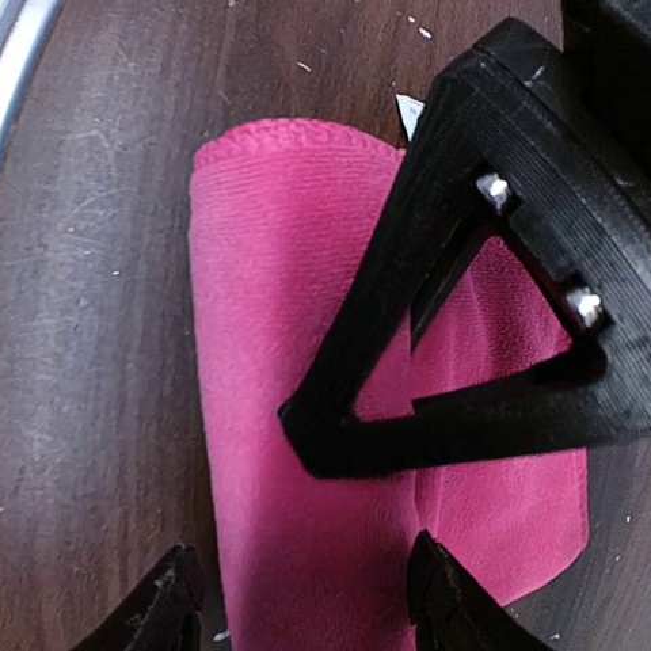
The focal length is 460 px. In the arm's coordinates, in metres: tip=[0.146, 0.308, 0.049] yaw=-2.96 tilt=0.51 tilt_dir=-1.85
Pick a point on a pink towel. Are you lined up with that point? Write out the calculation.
Pink towel: at (288, 193)
Going straight down, the gripper lands at: (307, 569)
Gap right in the picture ≈ -0.003 m
Gap up in the picture ≈ 0.081 m
Picture right, in the arm's axes = (cos(yaw), sin(yaw)) = (cos(-2.96), sin(-2.96)) = (-0.984, -0.181)
Picture up, in the arm's axes = (-sin(yaw), cos(yaw)) = (0.181, -0.984)
Move = gap right × picture right + gap up × picture up = -0.003 × (-0.984, -0.181) + 0.081 × (0.181, -0.984) = (0.018, -0.079) m
Target = tip + move = (0.146, 0.308) + (0.018, -0.079) = (0.164, 0.229) m
Length of the move = √(0.018² + (-0.079)²) = 0.081 m
Lined up (within 0.02 m)? 0.081 ≥ 0.02, so no
